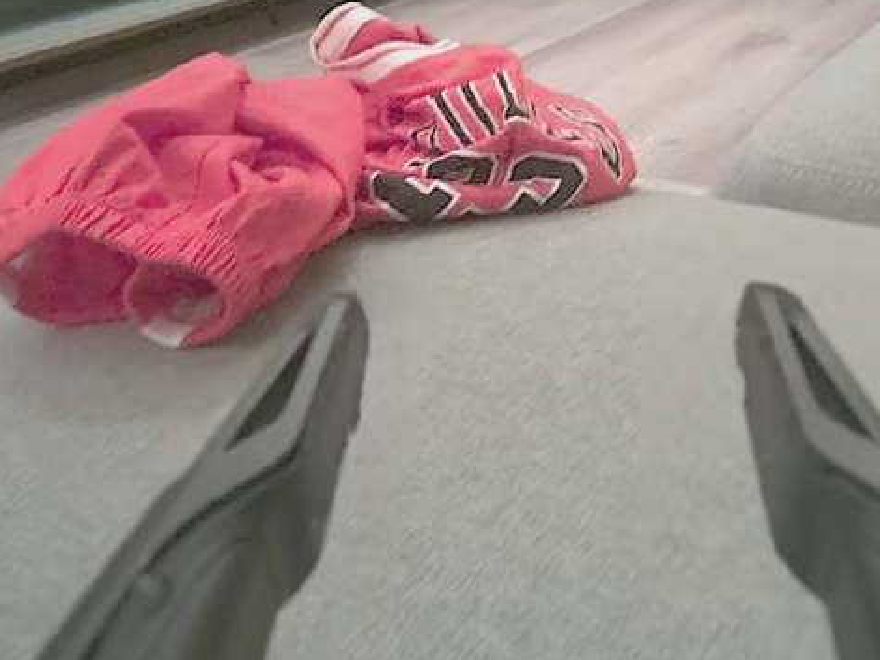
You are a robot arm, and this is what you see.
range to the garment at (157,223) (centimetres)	35
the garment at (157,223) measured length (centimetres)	18
